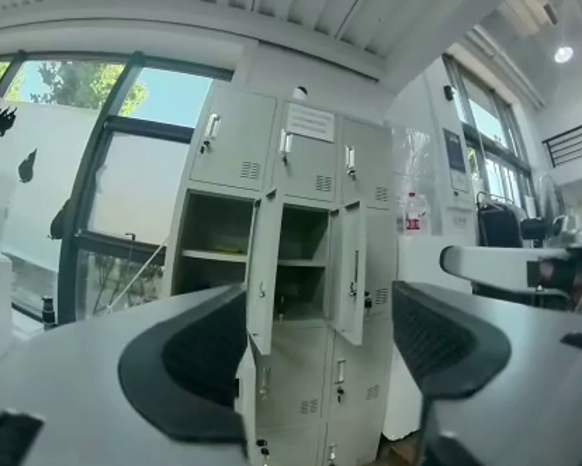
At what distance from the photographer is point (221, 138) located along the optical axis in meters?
0.74

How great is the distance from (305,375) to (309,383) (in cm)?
4.5

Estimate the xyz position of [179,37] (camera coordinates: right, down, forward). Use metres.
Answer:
(-0.915, -1.387, 1.102)

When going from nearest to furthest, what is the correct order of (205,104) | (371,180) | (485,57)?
(205,104) → (371,180) → (485,57)

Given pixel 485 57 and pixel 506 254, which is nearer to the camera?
pixel 506 254

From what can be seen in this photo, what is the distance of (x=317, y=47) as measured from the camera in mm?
1243

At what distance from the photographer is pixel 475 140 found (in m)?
2.25

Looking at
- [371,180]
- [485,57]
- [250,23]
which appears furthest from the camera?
[485,57]

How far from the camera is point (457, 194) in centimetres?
165.9

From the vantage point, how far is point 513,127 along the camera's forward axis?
297.7cm

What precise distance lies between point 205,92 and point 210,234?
1245 mm

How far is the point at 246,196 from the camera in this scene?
756mm

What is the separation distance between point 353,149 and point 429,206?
568mm

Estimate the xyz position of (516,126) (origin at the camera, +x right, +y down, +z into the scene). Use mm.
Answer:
(5508, -2343, 2997)

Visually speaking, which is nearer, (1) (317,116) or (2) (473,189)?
(1) (317,116)

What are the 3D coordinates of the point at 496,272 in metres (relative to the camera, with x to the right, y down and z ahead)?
(0.151, 0.038, 0.118)

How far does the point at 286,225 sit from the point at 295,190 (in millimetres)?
403

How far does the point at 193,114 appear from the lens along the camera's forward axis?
4.708 feet

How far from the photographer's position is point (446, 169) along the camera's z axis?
1.64 m

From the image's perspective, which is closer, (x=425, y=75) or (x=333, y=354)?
(x=333, y=354)

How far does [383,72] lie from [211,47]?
1.47 meters

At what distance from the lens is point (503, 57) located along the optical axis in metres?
2.05

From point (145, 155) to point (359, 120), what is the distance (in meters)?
1.45
